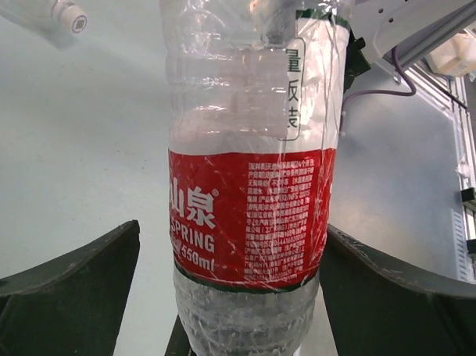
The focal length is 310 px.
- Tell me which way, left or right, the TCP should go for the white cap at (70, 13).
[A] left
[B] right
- [A] left
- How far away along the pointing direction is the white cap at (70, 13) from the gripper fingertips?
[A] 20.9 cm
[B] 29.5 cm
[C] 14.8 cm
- [B] 29.5 cm
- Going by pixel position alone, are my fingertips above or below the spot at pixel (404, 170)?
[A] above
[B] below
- [B] below
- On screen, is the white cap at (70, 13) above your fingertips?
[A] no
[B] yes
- [B] yes
